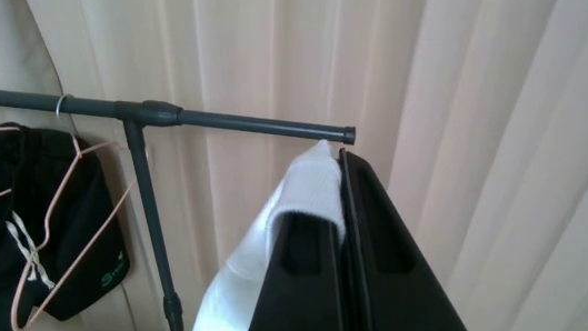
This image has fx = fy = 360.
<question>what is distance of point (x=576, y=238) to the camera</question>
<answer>Approximately 731 millimeters.</answer>
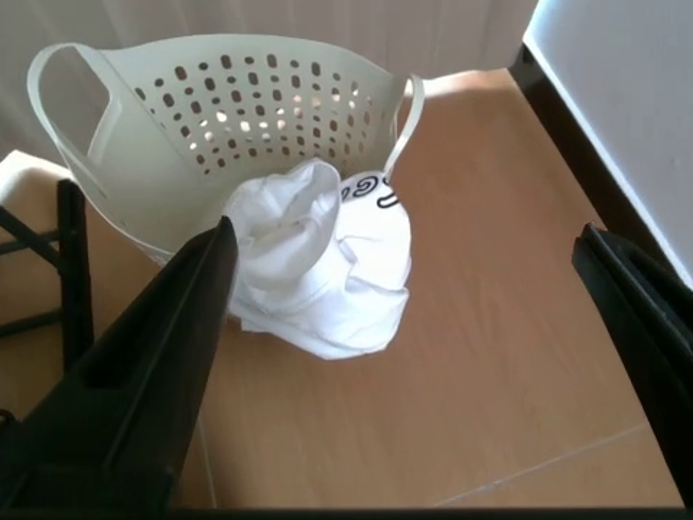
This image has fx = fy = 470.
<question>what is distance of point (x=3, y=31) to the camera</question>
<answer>Approximately 726 millimeters.</answer>
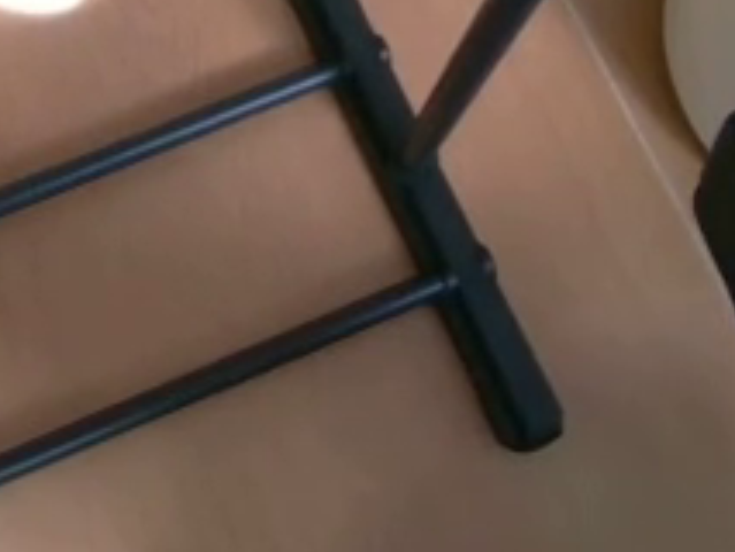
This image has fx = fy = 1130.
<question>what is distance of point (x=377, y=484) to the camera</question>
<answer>Approximately 733 millimeters.</answer>
